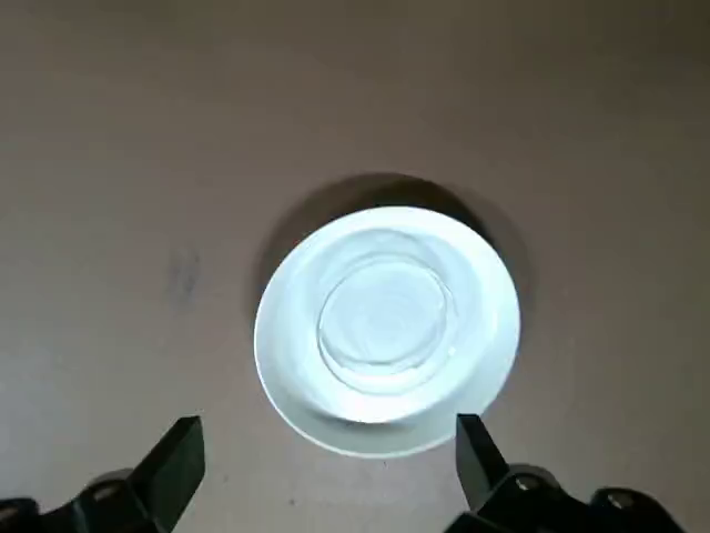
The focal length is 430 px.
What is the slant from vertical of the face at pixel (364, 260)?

85 degrees

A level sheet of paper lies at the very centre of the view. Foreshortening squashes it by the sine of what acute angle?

73 degrees

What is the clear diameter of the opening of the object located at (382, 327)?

7in

